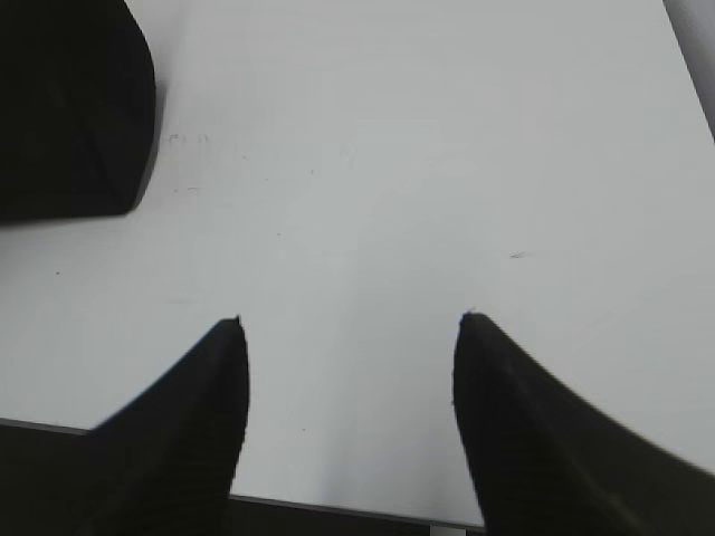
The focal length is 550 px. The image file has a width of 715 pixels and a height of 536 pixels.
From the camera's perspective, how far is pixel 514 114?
472 millimetres

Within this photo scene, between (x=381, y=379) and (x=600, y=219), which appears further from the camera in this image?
(x=600, y=219)

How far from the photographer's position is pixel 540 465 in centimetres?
7.6

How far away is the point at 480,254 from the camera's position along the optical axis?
399 mm

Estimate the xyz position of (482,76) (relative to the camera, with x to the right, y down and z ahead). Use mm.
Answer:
(110, -155, 498)

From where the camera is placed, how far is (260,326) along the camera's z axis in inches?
14.60

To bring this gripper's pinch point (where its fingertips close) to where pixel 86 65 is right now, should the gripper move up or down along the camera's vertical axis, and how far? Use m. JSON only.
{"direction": "up", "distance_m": 0.142}

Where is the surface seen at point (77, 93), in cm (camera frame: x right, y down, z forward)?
(-17.9, -9.8, 35.0)

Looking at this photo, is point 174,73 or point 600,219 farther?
point 174,73

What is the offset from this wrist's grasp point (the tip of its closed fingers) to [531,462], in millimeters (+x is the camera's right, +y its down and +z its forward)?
(26, 6, -42)

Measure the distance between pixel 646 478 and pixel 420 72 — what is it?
0.476 metres

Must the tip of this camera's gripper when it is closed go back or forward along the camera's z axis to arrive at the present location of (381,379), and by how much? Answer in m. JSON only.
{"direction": "forward", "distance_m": 0.231}

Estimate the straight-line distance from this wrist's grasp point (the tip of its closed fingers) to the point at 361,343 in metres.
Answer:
0.246

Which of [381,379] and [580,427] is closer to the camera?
[580,427]

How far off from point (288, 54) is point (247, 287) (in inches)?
9.71

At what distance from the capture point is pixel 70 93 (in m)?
0.345

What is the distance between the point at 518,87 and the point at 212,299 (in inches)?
12.62

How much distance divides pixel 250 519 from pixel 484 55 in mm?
427

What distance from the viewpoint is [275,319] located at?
14.72 inches

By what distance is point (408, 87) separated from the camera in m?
0.491

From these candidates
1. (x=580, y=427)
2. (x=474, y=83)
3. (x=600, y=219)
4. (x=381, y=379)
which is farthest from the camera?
(x=474, y=83)

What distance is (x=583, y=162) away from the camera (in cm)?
44.3

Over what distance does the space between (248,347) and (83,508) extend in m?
0.311

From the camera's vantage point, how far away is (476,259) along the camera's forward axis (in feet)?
1.302

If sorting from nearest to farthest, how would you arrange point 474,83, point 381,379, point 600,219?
point 381,379, point 600,219, point 474,83

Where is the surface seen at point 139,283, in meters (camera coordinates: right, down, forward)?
(-0.156, 0.025, 0.389)

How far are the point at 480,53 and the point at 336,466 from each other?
0.386m
